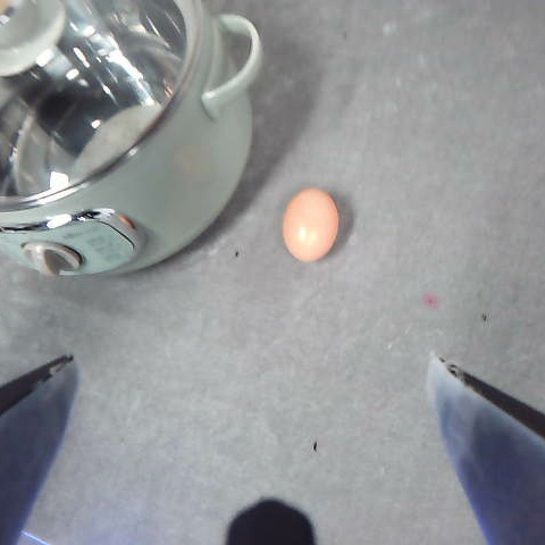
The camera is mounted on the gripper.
Please say distance from gripper finger tip until the pot at (x=119, y=181).
A) 347 mm B) 224 mm
Answer: B
The reddish-brown egg at (x=309, y=224) is how far from the camera?
A) 376 mm B) 760 mm C) 92 mm D) 186 mm
Answer: A
Which way must you shift to be aligned with the reddish-brown egg at (x=309, y=224): left or right?
A) right B) left
Answer: A
